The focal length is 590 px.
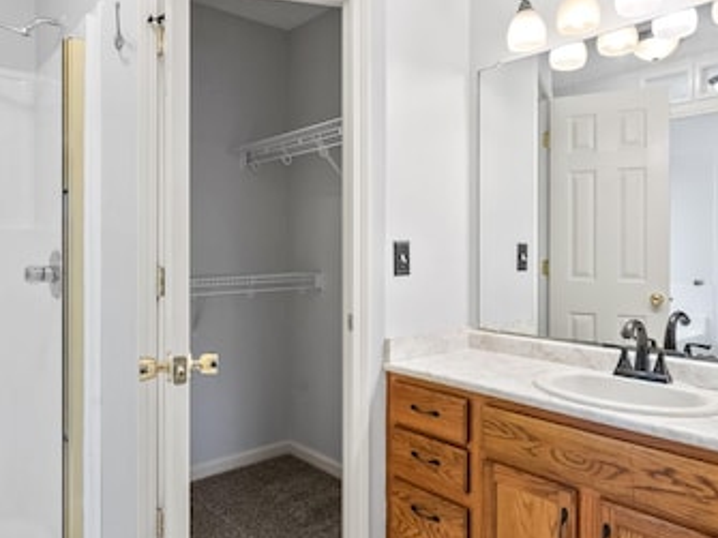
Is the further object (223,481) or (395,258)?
(223,481)

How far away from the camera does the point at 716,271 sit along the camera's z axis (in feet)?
5.81

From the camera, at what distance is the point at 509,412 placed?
1.77m

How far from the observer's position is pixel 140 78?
1724 millimetres

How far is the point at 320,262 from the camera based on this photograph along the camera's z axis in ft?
11.0

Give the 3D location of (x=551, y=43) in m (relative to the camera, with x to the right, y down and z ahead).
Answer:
(0.73, -0.86, 2.18)

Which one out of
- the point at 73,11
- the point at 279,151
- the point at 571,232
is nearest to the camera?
the point at 73,11

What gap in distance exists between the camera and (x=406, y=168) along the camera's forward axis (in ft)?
7.39

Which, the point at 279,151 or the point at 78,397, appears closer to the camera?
the point at 78,397

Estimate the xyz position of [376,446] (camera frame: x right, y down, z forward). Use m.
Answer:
(0.07, 0.66, 2.22)

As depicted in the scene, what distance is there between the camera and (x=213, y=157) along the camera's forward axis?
10.7ft

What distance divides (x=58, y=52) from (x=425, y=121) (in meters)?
1.29

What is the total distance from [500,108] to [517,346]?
960 millimetres

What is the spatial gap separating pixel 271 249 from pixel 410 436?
1.71 metres

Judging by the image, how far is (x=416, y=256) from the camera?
2.29 m

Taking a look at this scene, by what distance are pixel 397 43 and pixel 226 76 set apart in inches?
55.4

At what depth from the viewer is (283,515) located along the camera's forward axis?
280 cm

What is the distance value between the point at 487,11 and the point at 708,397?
1677mm

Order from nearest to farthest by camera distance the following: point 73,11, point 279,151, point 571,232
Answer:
point 73,11 < point 571,232 < point 279,151

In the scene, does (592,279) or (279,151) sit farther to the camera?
(279,151)

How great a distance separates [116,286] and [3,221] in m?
0.46

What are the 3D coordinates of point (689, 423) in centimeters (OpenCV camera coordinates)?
(79, 37, 140)

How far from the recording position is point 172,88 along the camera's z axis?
4.02 feet
